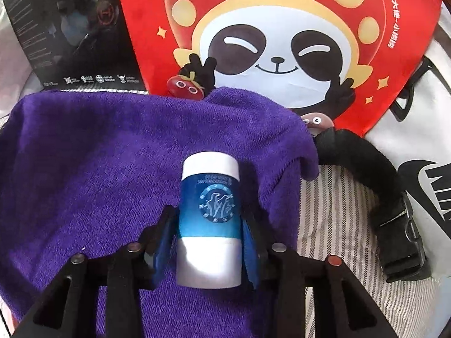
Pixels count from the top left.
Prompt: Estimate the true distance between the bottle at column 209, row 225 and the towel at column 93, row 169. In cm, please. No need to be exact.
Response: 11 cm

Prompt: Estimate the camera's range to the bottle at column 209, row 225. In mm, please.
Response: 89 mm

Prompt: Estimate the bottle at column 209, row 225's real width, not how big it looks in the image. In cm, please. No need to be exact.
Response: 3 cm

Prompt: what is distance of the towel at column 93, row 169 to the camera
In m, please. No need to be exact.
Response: 0.14 m

